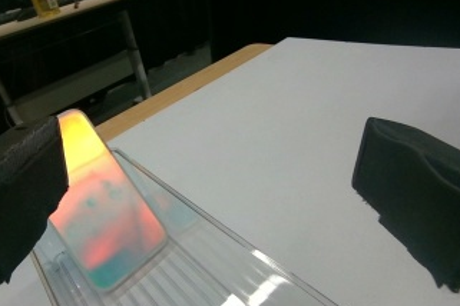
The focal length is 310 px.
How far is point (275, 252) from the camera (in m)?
0.248
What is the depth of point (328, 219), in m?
0.265
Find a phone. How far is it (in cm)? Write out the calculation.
Position in the image: (105, 222)
Opposite edges: (53, 225), (124, 174)
Size in the image = sqrt((124 - 53)^2 + (225 - 174)^2) = 87 px
True size: about 6.9 cm
Distance = focal length * true size / size in the image = 310 * 6.9 / 87 = 24.6 cm
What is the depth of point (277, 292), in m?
0.220
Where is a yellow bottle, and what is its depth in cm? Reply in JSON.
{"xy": [50, 7], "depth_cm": 115.8}
